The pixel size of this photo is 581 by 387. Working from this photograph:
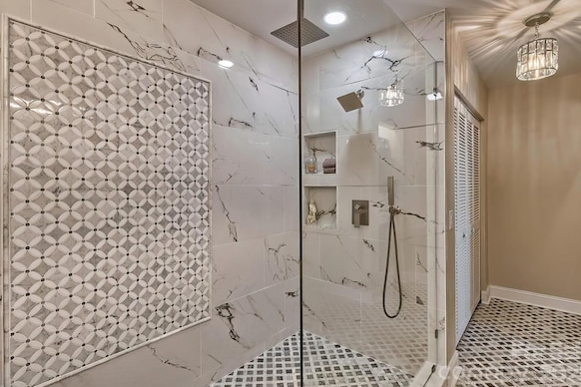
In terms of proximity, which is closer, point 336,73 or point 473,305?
point 336,73

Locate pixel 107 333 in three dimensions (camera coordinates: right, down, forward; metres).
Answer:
(-0.88, 0.68, 1.49)

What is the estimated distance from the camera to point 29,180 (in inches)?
49.0

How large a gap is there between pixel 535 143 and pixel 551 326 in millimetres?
1792

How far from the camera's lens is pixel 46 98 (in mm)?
1277

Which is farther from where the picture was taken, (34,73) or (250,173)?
(250,173)

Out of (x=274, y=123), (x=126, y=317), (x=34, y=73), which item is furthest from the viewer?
(x=274, y=123)

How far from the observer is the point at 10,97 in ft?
3.90

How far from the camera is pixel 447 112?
1.90 metres

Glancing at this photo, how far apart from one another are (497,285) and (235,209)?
318 centimetres

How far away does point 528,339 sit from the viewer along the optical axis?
2.47 meters

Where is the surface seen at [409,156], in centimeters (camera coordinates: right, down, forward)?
(78, -25, 195)

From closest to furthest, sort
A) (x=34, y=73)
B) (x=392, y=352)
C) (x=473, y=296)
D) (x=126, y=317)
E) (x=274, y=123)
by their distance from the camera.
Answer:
(x=34, y=73)
(x=126, y=317)
(x=392, y=352)
(x=274, y=123)
(x=473, y=296)

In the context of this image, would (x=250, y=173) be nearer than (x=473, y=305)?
Yes

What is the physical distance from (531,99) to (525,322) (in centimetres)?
224

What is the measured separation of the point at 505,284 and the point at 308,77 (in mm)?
3396

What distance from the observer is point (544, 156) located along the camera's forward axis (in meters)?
3.09

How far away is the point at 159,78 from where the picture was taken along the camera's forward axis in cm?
165

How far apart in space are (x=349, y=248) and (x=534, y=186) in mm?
2654

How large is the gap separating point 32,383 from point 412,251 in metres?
2.02

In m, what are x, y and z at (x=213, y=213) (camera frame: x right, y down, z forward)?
(-0.49, 0.13, 1.95)

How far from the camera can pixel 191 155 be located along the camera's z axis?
5.94 feet

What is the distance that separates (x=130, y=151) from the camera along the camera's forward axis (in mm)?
1542
